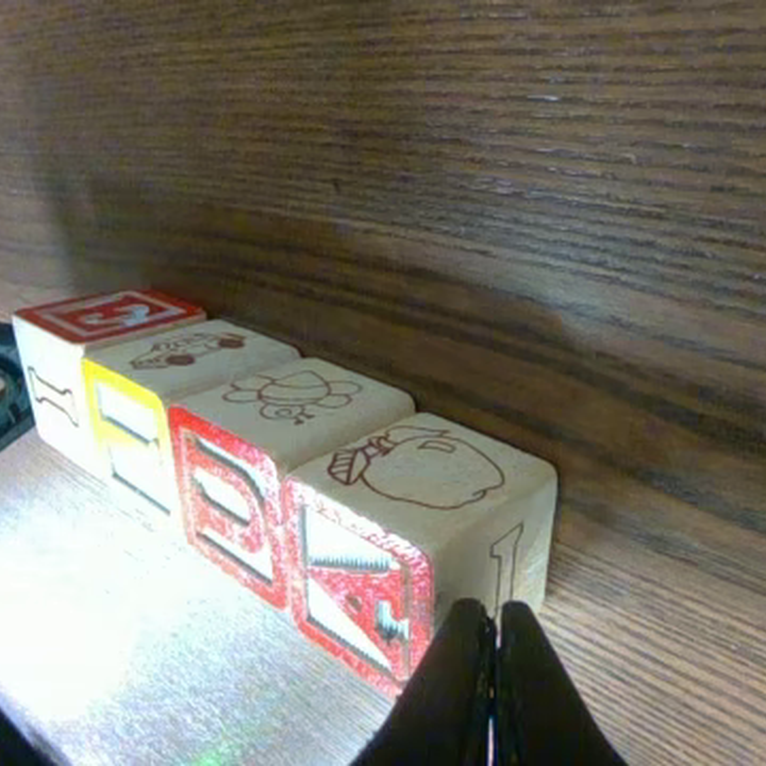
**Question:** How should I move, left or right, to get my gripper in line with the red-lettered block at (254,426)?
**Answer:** left

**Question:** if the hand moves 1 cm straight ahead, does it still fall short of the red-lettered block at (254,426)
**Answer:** yes

